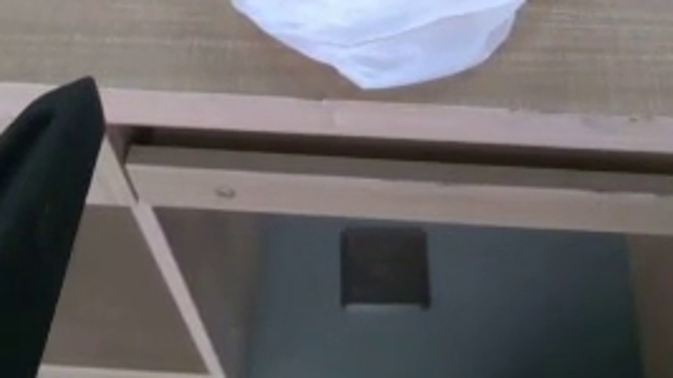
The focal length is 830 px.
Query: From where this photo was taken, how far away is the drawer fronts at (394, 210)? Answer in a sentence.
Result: The drawer fronts at (394, 210) sit about 0.509m away.
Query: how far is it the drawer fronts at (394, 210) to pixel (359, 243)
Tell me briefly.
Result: Close to 0.625m.
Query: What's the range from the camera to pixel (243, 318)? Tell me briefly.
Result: 0.996m.
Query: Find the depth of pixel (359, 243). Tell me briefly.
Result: Estimated at 1.132m.
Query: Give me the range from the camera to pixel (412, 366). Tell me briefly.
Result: Estimated at 1.062m.
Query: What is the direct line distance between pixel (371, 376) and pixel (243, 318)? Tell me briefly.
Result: Just about 0.186m.
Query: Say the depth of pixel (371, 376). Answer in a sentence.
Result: The depth is 1.054m.
